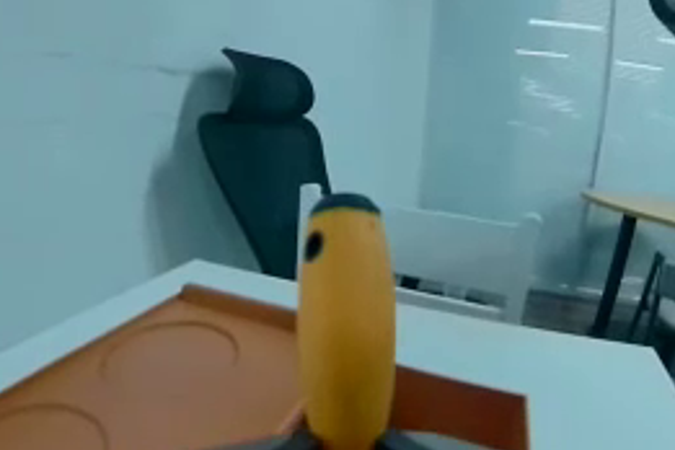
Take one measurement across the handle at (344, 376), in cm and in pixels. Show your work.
Real size ≈ 2.6 cm
Edge pixels: (298, 376), (394, 376)
Apparent size = 394 - 298 = 96 px
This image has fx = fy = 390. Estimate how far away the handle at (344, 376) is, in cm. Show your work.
Distance from the camera = focal length × real size / apparent size = 390 × 2.6 / 96 = 10.6 cm
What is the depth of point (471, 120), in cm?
229.3
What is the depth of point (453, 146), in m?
2.37
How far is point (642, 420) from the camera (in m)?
0.24
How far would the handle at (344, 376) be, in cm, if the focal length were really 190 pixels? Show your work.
Distance from the camera = focal length × real size / apparent size = 190 × 2.6 / 96 = 5.1 cm
